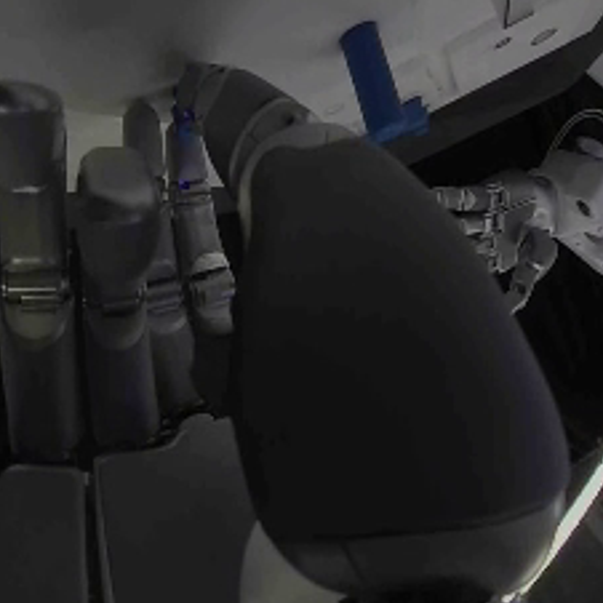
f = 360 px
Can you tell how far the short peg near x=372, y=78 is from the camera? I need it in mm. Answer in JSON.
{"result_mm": 125}
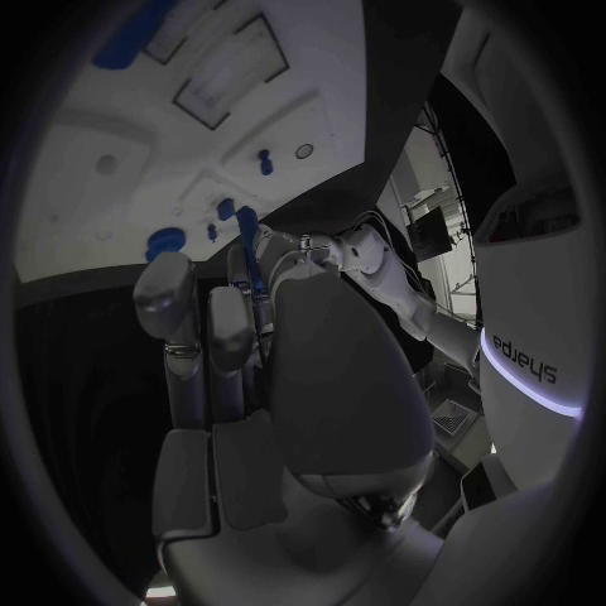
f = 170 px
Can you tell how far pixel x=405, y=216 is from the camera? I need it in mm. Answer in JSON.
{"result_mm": 1467}
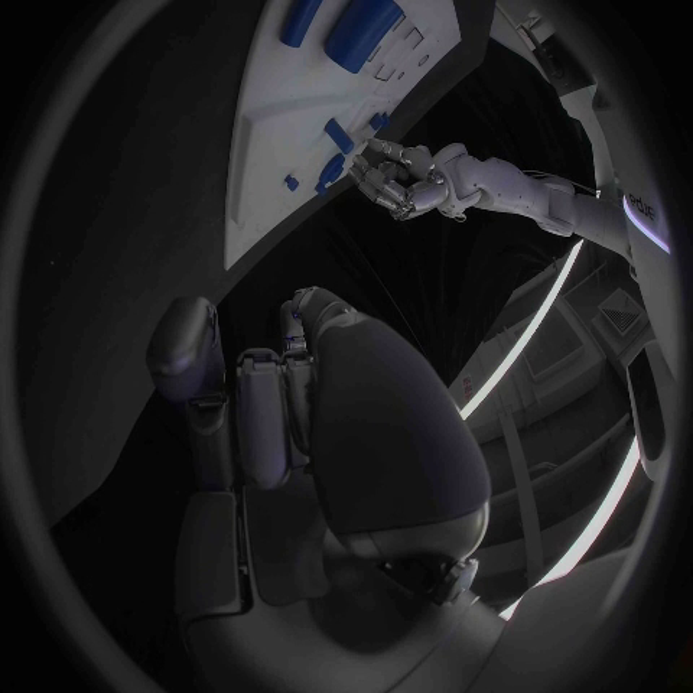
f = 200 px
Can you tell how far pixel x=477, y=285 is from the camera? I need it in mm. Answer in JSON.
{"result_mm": 1064}
